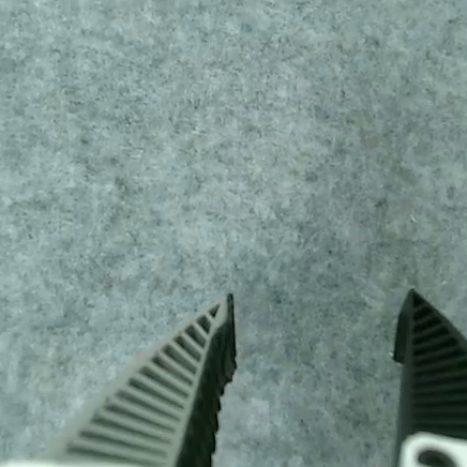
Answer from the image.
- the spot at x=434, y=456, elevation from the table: 8 cm
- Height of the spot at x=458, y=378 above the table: 6 cm
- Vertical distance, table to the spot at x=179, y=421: 7 cm
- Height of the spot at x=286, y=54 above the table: 0 cm
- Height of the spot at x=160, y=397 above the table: 6 cm
